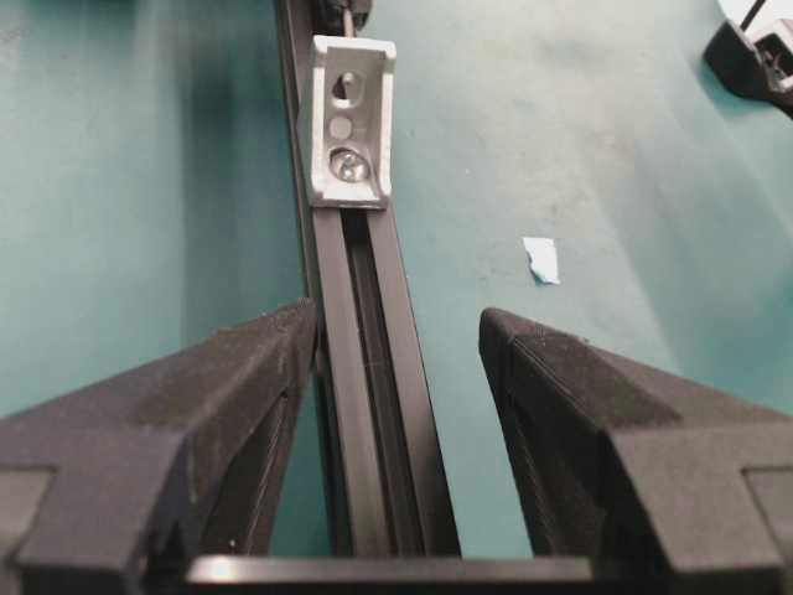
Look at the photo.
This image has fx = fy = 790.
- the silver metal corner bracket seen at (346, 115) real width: 22 millimetres
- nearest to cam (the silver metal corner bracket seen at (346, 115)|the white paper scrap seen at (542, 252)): the silver metal corner bracket
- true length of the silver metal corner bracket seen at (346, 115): 37 millimetres
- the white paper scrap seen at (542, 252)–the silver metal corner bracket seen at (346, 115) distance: 83 millimetres
